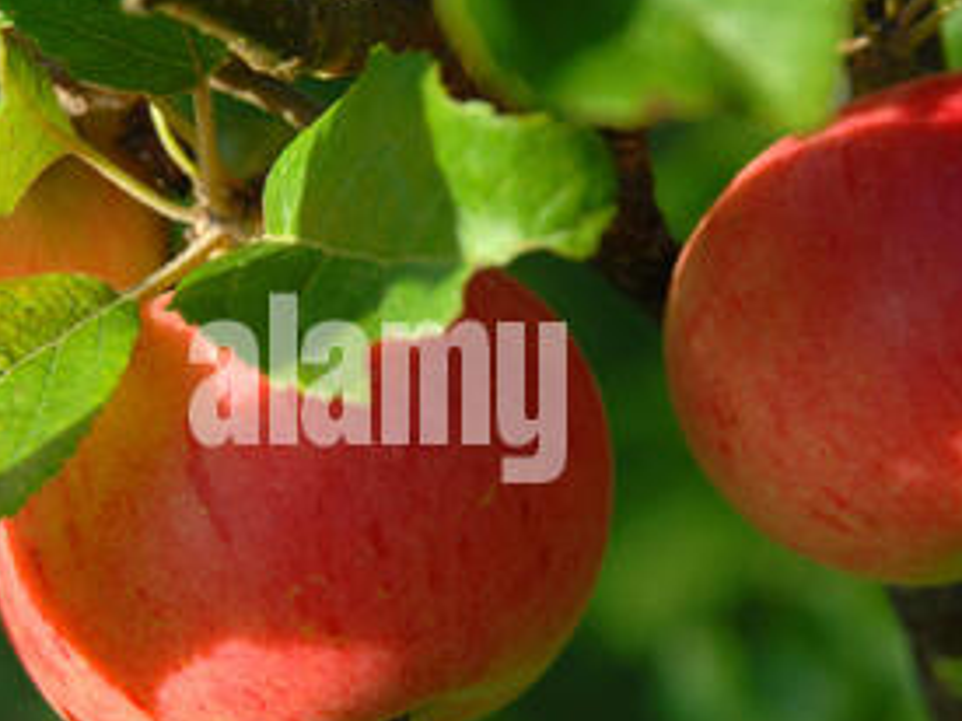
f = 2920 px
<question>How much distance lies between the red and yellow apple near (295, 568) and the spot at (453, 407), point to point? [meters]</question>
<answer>0.027 m.</answer>
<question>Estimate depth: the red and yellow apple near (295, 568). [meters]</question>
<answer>0.350 m.</answer>
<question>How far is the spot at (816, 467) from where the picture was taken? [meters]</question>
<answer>0.374 m.</answer>
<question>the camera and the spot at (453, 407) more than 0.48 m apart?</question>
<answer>No.</answer>
